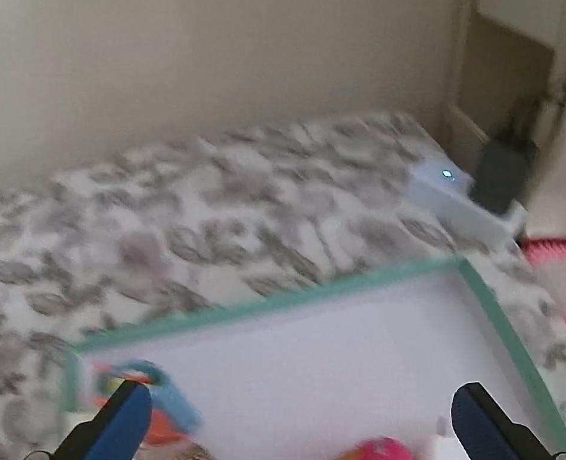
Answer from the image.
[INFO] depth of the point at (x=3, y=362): 9 inches.
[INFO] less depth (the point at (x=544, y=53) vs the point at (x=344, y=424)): The point at (x=344, y=424).
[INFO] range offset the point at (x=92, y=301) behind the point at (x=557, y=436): 5 inches.
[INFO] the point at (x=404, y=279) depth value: 10 inches.
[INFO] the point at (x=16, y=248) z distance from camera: 13 inches.
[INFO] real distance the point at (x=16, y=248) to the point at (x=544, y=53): 24 inches.
